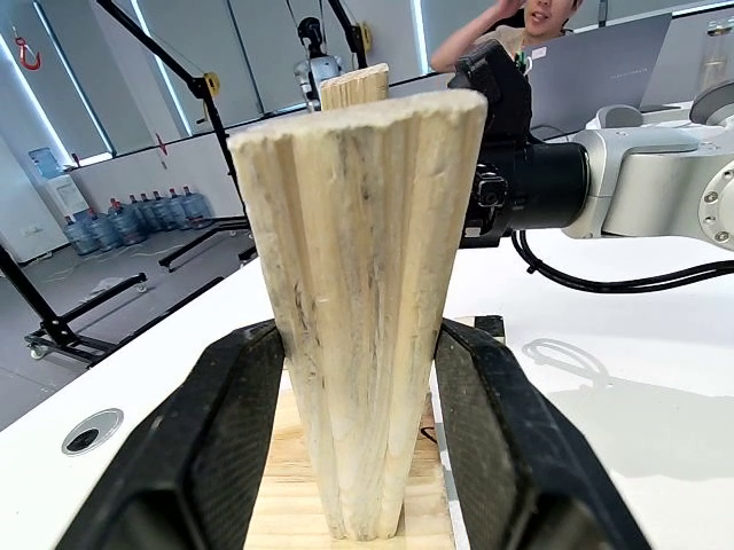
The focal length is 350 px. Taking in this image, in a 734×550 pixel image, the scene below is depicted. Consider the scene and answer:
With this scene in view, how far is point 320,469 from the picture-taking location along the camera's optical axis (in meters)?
0.128

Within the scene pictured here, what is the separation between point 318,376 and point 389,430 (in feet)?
0.111

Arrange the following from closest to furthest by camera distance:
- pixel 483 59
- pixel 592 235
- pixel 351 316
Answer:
pixel 351 316 → pixel 483 59 → pixel 592 235

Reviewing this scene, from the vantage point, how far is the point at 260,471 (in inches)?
3.07

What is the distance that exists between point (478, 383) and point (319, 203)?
0.154ft

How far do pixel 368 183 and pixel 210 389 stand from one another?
4.8 cm

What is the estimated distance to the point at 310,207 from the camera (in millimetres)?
69

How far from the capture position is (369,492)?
137 millimetres

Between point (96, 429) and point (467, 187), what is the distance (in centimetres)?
39.9

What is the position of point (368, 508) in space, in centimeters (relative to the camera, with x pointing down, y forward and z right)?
(8.7, 14.6, 0.0)

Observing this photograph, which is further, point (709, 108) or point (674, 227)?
point (709, 108)

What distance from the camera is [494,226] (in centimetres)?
20.0

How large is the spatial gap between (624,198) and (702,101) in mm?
672

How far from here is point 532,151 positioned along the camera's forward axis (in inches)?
7.47

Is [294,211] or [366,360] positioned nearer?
[294,211]

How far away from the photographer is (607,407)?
24.9 cm

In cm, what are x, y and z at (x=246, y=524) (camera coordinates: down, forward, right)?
(4.5, 7.0, -2.4)

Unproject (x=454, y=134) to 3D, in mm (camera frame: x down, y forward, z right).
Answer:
(-30, 64, 16)

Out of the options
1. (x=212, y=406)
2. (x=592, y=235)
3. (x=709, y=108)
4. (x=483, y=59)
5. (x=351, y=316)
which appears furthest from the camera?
(x=709, y=108)

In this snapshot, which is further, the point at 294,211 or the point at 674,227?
the point at 674,227

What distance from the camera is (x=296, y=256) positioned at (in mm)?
75

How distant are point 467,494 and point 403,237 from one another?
0.176 feet

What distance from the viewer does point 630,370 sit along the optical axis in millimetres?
273
